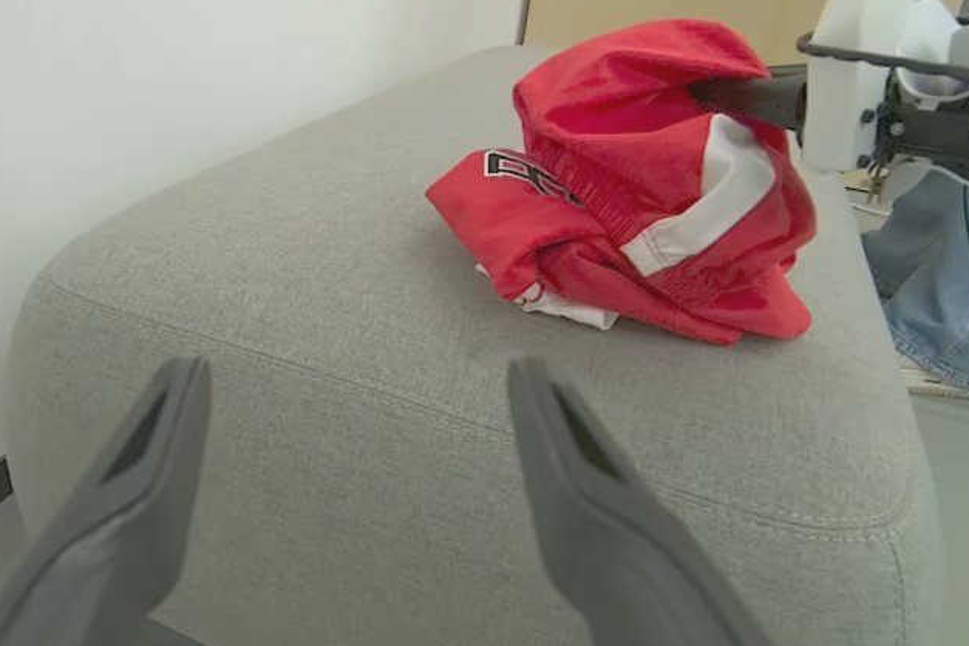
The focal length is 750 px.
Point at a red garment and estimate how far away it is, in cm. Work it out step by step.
Location: (639, 221)
Edge pixels: (438, 181), (801, 181)
Span in pixels = 801 − 438 = 363 px
Physical span ≈ 19.2 cm
Depth = focal length × physical span ÷ span in pixels = 750 × 19.2 ÷ 363 = 39.7 cm
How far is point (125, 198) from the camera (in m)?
0.83
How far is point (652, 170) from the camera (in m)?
0.36
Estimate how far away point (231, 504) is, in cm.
44.6
